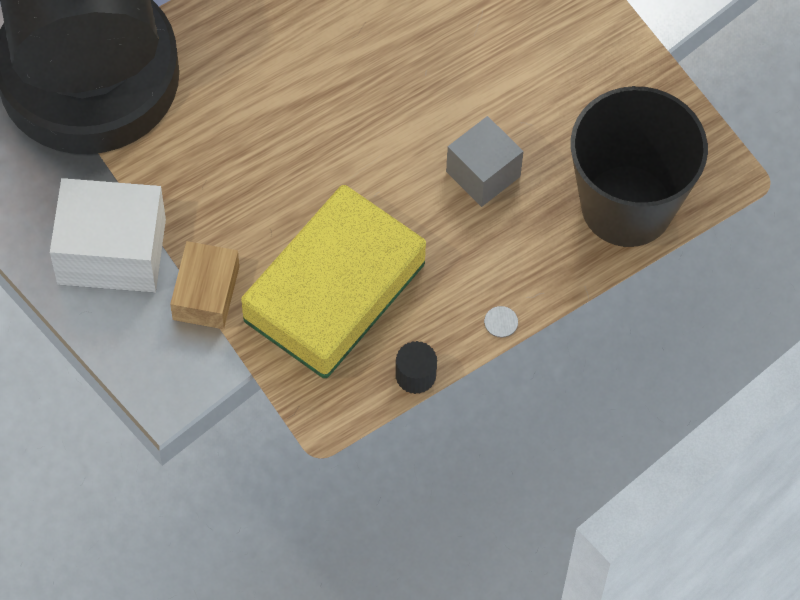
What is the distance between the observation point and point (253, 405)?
2383mm

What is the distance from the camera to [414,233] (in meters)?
1.704

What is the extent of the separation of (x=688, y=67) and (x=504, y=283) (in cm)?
87.5

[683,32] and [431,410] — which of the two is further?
[431,410]

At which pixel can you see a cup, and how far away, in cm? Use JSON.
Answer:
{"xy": [636, 162], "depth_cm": 175.6}

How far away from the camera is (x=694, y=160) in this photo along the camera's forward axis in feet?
5.562

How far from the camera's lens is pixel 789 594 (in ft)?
4.734

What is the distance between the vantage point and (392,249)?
1698 mm

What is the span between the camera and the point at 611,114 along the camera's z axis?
1711 millimetres

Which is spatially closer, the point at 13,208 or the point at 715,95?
the point at 13,208

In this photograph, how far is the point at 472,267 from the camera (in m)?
1.730

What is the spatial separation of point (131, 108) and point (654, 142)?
13.81 inches

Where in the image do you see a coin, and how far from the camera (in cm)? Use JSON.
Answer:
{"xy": [501, 321], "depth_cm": 171.1}

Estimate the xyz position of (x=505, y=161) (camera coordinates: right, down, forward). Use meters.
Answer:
(0.070, -0.092, 1.725)

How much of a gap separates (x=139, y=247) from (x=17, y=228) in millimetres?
106

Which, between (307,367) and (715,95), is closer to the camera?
(307,367)

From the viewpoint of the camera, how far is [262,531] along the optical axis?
7.643ft

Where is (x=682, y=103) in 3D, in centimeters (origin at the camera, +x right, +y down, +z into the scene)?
(18.4, -12.8, 169.1)

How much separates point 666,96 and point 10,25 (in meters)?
0.426
